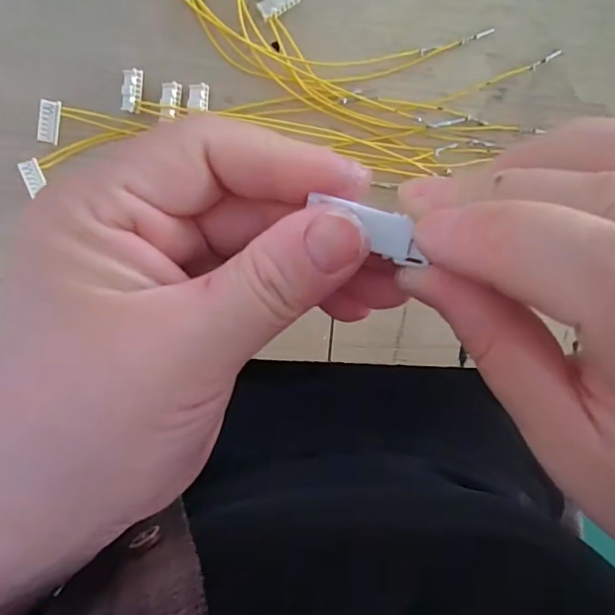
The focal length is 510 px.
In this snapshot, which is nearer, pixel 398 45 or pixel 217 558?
pixel 217 558

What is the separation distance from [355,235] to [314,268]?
12 mm

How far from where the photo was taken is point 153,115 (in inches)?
9.57

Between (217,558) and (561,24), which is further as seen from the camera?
(561,24)

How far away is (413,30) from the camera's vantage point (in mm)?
243

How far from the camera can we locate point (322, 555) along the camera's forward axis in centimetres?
19.1

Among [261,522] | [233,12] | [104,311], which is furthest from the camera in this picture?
[233,12]

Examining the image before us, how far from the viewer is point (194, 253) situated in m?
0.129

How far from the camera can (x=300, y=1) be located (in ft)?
0.774

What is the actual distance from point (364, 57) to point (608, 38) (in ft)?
0.419

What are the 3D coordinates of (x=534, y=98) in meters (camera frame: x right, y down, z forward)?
(0.117, -0.108, 0.253)

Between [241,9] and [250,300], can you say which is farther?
[241,9]

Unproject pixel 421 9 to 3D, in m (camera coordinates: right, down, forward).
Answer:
(0.056, -0.147, 0.241)

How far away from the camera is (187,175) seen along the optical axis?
0.377ft

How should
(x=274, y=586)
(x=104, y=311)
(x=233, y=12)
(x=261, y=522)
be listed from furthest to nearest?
(x=233, y=12) → (x=261, y=522) → (x=274, y=586) → (x=104, y=311)

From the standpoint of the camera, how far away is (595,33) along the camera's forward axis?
0.247 m

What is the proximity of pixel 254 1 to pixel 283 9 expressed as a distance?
0.048ft

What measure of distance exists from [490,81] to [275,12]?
0.112 metres

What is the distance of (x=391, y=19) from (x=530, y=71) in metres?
0.076

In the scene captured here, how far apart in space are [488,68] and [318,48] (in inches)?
3.44

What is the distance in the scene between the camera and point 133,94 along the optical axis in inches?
9.42

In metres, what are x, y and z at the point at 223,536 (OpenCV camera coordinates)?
(-0.030, 0.081, 0.191)

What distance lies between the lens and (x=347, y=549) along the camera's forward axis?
0.644ft
